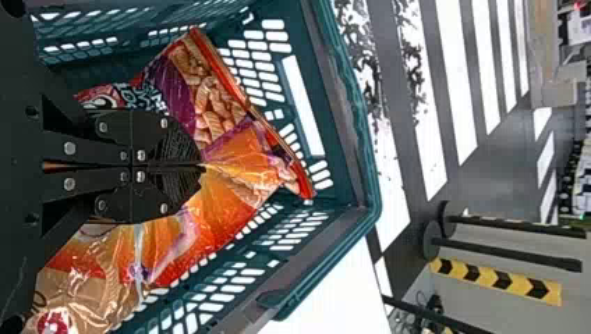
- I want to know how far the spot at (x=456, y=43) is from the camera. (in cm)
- It's about 277.3 centimetres away.
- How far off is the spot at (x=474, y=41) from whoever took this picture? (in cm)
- The camera is 312.6 centimetres from the spot at (x=474, y=41).
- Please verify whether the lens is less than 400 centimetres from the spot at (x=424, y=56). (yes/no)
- Yes
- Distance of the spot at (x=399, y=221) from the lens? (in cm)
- Estimated at 207.7 centimetres.
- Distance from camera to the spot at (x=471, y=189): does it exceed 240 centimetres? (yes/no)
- Yes
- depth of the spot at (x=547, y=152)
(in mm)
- 6234 millimetres.
